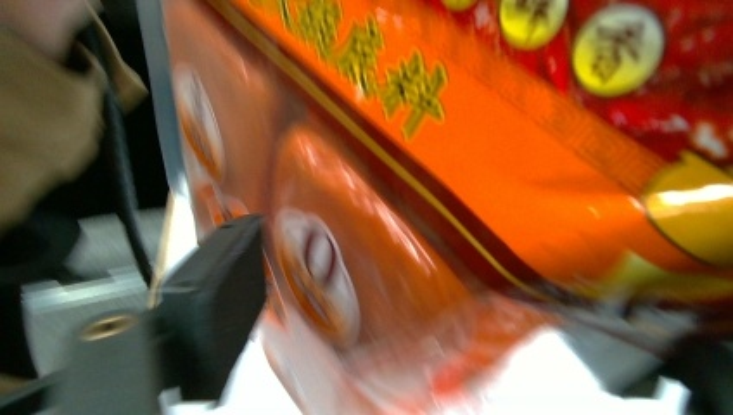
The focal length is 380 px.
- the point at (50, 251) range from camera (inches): 13
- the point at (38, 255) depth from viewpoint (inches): 13
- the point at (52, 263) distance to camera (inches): 13
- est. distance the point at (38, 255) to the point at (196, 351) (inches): 14
